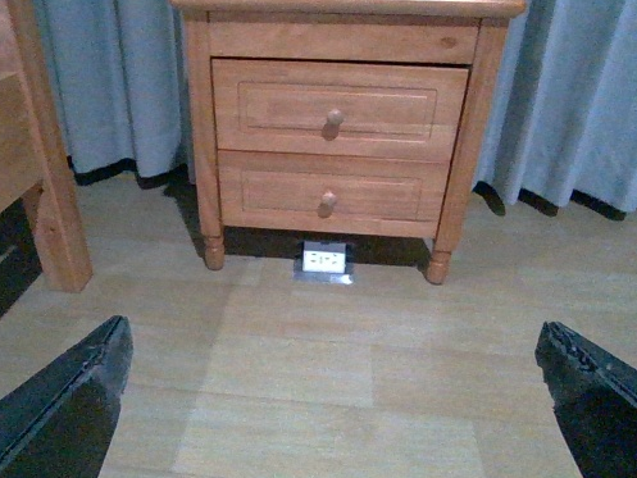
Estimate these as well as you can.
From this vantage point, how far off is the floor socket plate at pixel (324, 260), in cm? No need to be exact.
It's about 98 centimeters away.
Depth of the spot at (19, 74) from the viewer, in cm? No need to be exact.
Somewhere near 66 centimeters.
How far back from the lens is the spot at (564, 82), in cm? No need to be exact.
Estimated at 107 centimeters.
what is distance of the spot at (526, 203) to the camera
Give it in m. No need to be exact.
Close to 1.24 meters.
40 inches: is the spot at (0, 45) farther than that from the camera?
nope
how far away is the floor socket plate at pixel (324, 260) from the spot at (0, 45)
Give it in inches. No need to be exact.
~24 inches
